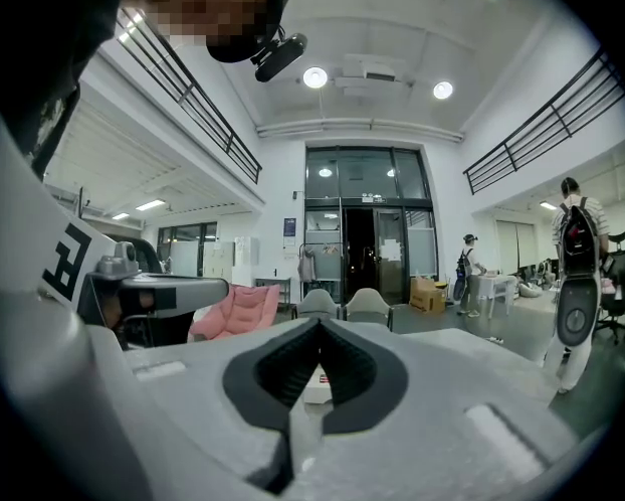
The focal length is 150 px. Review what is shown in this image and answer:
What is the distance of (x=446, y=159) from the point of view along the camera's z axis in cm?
323.8

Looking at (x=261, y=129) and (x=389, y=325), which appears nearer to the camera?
(x=389, y=325)

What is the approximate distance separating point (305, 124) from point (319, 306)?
4444 millimetres

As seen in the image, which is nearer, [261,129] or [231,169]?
[231,169]

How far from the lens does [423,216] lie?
3.614m

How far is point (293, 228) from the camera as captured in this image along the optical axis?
3.631 meters

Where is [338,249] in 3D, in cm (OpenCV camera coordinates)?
(63.8, -1.2, 372.9)

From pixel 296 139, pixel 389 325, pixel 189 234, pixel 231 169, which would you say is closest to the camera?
pixel 389 325

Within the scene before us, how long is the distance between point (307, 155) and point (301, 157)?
0.479 metres

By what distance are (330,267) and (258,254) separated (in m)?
1.805

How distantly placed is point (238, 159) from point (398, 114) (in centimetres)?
492.2

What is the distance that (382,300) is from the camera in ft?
5.375

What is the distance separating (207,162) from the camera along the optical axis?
1845 mm

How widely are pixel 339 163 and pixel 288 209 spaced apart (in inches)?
81.21

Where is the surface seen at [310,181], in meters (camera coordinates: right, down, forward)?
(-0.049, -1.937, 4.024)

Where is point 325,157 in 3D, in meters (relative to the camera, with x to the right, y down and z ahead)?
(0.363, -2.764, 4.052)

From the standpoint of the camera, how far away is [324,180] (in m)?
3.991

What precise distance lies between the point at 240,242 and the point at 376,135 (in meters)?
4.777

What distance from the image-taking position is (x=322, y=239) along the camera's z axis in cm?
382.2

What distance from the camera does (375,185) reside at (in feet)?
12.612

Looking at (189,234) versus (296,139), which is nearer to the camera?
(296,139)

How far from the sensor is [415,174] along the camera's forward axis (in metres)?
3.761

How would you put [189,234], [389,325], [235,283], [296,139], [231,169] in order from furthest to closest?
[189,234] → [296,139] → [235,283] → [231,169] → [389,325]
